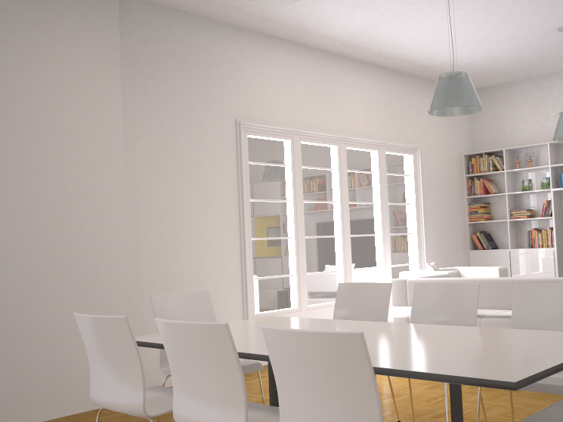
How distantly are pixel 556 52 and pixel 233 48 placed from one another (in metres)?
4.22

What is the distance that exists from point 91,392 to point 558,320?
252 cm

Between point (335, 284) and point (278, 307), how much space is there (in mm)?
972

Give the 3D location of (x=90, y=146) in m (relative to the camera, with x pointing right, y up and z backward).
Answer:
(-1.53, 0.52, -5.47)

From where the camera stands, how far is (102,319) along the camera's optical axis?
3.17 m

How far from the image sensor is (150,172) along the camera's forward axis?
6069mm

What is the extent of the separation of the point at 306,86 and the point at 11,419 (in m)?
4.56

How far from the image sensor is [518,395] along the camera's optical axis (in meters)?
4.99

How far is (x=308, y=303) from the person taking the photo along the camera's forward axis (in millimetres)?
7484

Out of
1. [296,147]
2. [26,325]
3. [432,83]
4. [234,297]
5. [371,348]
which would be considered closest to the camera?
[371,348]

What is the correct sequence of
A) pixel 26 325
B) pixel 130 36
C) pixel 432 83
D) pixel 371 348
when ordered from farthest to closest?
pixel 432 83 → pixel 130 36 → pixel 26 325 → pixel 371 348

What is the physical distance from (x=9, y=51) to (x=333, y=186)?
3.98 m

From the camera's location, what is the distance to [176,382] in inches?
115

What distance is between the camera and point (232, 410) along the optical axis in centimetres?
266

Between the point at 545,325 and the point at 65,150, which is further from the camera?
the point at 65,150

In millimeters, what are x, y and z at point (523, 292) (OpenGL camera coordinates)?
(1411, -477, -3842)

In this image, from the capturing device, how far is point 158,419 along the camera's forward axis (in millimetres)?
3733

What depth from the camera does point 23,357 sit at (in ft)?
16.4

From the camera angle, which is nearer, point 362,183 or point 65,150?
point 65,150

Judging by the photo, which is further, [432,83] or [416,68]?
[432,83]

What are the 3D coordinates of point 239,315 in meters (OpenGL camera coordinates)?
(-0.41, -1.04, -6.70)

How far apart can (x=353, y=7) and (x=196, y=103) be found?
70.4 inches

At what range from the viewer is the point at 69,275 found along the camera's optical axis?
17.3 feet
